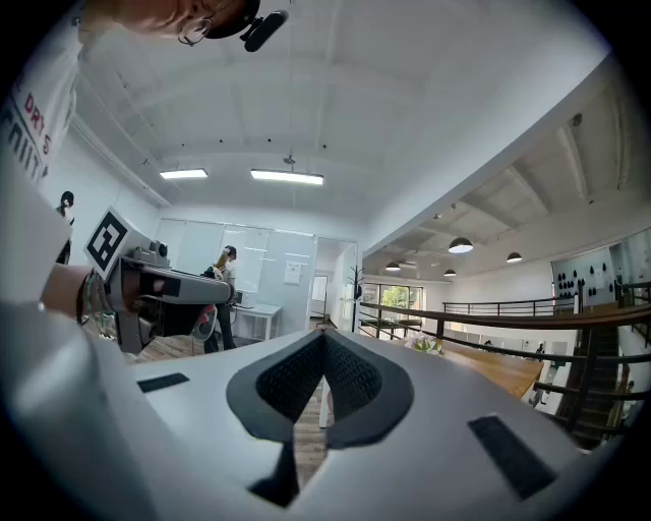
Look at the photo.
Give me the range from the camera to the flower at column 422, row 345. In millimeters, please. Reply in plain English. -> From the viewpoint of this photo, the flower at column 422, row 345 is 607 mm away.
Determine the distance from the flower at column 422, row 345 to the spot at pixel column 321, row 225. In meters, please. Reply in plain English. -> Straight-line distance, the flower at column 422, row 345 to the spot at pixel column 321, row 225: 3.197 m.
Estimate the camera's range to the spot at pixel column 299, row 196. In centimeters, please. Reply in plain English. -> The camera sees the spot at pixel column 299, row 196 at a depth of 361.5 cm.
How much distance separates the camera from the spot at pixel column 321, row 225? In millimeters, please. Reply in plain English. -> The spot at pixel column 321, row 225 appears at a camera distance of 3530 mm.
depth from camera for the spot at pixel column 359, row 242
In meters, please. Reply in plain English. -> From where the picture was taken, the spot at pixel column 359, row 242 is about 3.554 m away.
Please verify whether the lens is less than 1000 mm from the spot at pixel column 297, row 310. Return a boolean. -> false
